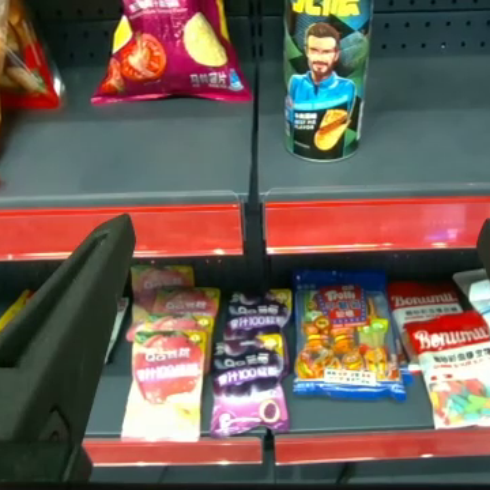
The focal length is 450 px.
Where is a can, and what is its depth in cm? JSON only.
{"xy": [325, 22], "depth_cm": 30.8}
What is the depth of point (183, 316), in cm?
73.4
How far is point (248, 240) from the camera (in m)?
0.357
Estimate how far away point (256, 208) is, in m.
0.356
